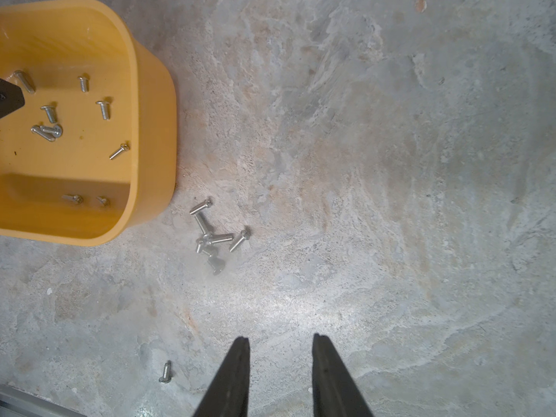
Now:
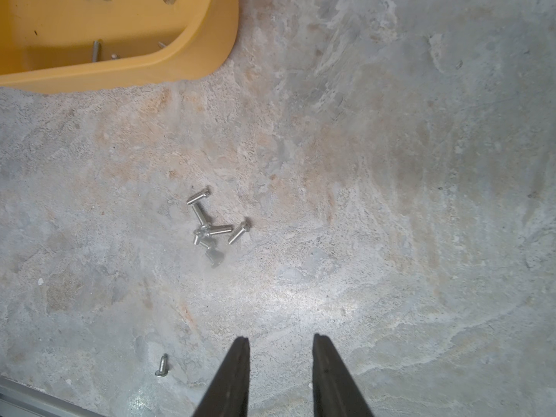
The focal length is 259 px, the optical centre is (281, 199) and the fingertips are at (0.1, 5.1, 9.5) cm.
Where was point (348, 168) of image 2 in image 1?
[341, 177]
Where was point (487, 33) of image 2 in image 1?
[465, 52]
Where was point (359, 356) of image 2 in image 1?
[356, 359]
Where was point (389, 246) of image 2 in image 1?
[382, 252]
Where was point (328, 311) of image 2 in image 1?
[325, 315]
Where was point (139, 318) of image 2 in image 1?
[143, 325]
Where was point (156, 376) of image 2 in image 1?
[159, 383]
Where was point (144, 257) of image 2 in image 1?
[149, 266]
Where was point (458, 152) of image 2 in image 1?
[444, 161]
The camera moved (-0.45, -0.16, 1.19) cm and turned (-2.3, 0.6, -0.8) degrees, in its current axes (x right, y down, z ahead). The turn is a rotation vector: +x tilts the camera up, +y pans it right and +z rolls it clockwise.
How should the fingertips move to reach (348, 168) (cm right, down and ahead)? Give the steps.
Match in image 1: (341, 177)
Lens distortion: small
Without the rotation = (341, 177) rotated by (2.3, -0.6, 0.8) degrees = (339, 167)
Shift in x = 339 - 348 = -9 px, too small to triangulate
Depth: about 20.2 cm
Right of the camera = (x - centre x) * depth / focal length = (348 - 281) * 20.2 / 259 = 5.2 cm
Down from the camera = (y - centre y) * depth / focal length = (168 - 199) * 20.2 / 259 = -2.4 cm
From the fingertips = (right, down, depth) - fingertips = (5.2, -2.4, 20.2) - (0.1, 5.1, 9.5) = (5.1, -7.5, 10.7) cm
Between the fingers? no
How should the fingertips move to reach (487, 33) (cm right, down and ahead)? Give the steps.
Match in image 1: (465, 52)
Lens distortion: small
Without the rotation = (465, 52) rotated by (2.3, -0.6, 0.8) degrees = (467, 42)
Shift in x = 467 - 487 = -20 px
Pixels from centre = 467 - 281 = 186 px
Depth = (focal length * move right - pixels from centre * move ahead) / shift = (259 * (-0.45) - 186 * 1.19) / (-20) = (-116.55 - 221.34) / (-20) = -337.89 / (-20) = 16.9 cm
Right of the camera: about 13.5 cm
Down from the camera: about -10.1 cm
From the fingertips = (right, down, depth) - fingertips = (13.5, -10.1, 16.9) - (0.1, 5.1, 9.5) = (13.4, -15.2, 7.4) cm
Between the fingers? no
